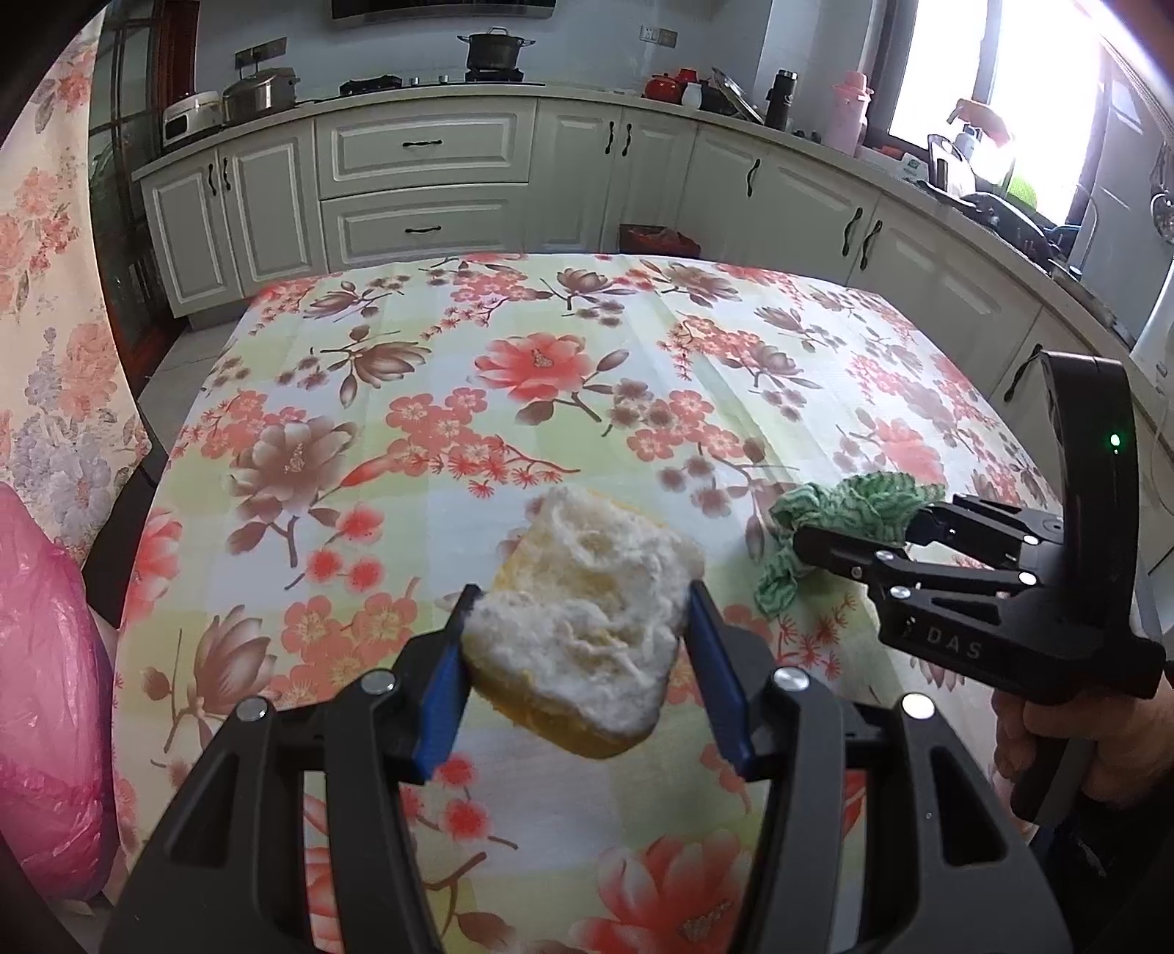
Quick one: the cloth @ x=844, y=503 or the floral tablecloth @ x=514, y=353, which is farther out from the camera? The floral tablecloth.
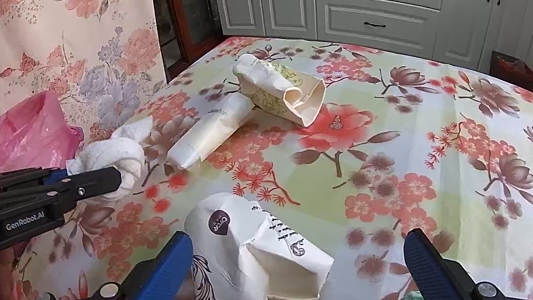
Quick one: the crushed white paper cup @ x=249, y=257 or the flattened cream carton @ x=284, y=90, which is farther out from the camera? The flattened cream carton.
